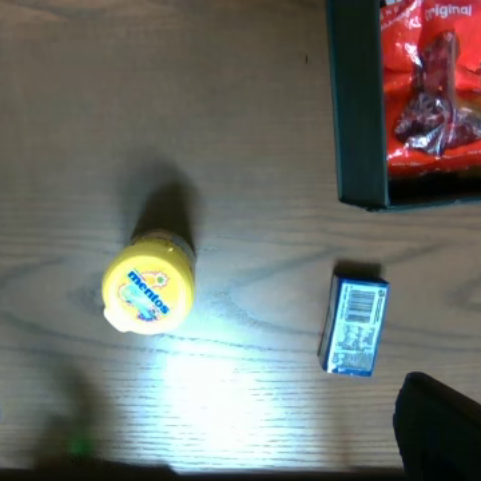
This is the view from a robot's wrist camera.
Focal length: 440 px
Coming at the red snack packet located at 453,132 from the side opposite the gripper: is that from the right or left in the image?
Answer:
right
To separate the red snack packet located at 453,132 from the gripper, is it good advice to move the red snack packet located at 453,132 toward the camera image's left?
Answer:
no
